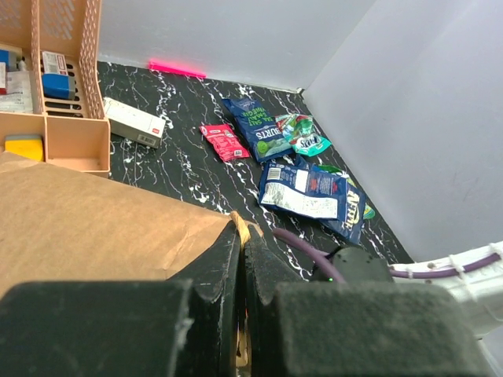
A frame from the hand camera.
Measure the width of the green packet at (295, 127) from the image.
8.4 cm
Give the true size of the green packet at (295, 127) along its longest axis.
13.6 cm
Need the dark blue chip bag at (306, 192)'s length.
18.8 cm
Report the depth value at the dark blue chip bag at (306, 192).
68.0 cm
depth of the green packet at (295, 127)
83.5 cm
